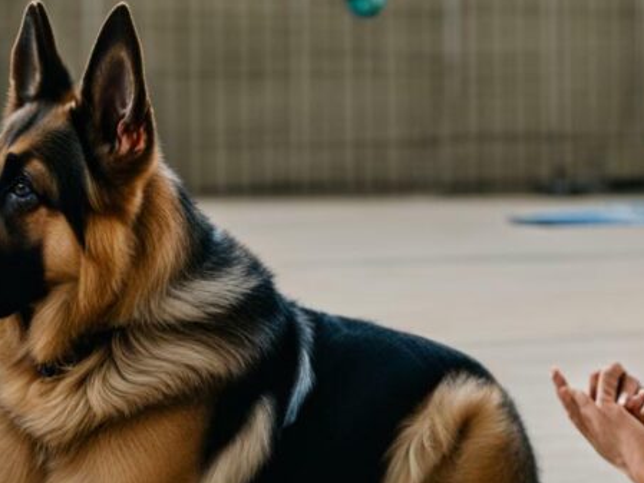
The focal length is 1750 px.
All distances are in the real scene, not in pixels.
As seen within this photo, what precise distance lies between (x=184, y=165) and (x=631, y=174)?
3.95 m

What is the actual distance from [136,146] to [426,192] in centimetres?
1164

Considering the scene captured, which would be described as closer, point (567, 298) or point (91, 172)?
point (91, 172)

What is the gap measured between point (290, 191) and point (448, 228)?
11.1ft

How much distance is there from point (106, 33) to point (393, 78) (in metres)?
11.6

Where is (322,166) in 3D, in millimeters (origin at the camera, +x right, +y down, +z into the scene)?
(2, -608, 14298)

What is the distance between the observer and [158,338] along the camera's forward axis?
2.98 m

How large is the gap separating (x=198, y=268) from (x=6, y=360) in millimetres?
361

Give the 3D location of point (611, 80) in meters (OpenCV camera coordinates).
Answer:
(2.50, -1.39, 15.01)

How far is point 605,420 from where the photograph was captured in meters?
2.11

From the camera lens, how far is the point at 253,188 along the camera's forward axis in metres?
14.1

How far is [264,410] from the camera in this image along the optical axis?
3060mm

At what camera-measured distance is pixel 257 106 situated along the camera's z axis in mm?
14080

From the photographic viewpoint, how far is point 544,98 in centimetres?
1478

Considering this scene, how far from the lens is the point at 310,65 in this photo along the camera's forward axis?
46.6 feet

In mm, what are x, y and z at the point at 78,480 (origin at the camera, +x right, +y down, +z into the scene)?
(-399, 393, 2899)

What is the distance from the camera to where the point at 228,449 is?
118 inches

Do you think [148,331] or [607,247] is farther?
[607,247]

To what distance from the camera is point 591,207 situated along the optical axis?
509 inches

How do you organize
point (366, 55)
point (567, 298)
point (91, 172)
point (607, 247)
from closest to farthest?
point (91, 172) < point (567, 298) < point (607, 247) < point (366, 55)

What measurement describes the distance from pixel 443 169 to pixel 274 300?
11500mm

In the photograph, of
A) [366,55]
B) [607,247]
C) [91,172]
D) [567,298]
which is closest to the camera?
[91,172]

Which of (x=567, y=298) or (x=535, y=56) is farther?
(x=535, y=56)
